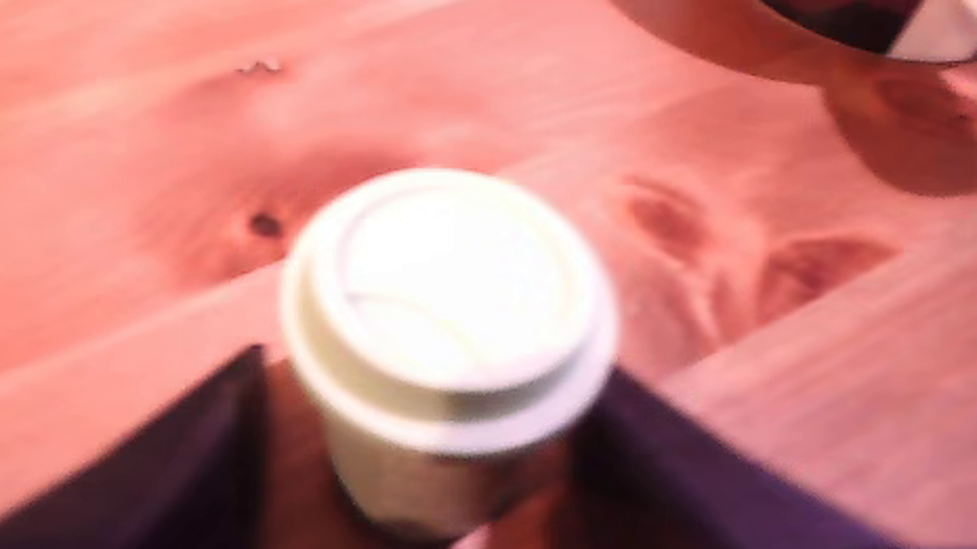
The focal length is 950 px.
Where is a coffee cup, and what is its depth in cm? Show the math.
Pixel: (452, 310)
Edges: (313, 400), (609, 279)
Size in the image = √((609 − 313)² + (400 − 279)²) = 320 px
Real size ≈ 3.4 cm
Distance = focal length × real size / size in the image = 950 × 3.4 / 320 = 10.1 cm
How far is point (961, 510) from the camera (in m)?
0.131
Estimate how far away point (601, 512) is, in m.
0.110
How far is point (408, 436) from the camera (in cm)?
9.3
